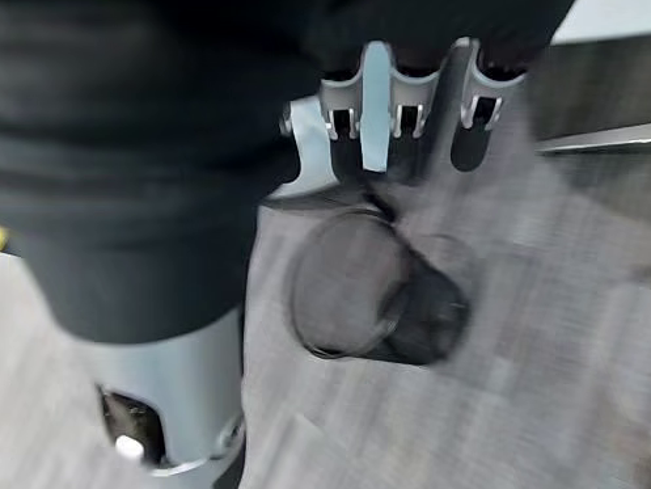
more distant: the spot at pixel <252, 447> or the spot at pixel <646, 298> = the spot at pixel <252, 447>
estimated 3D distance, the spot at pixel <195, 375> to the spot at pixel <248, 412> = 89.4cm
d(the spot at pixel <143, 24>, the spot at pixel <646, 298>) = 70.7cm
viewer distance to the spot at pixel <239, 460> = 8.7cm
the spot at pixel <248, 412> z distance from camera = 88.2cm
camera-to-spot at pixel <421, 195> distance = 81.9cm
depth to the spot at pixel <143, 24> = 4.5cm
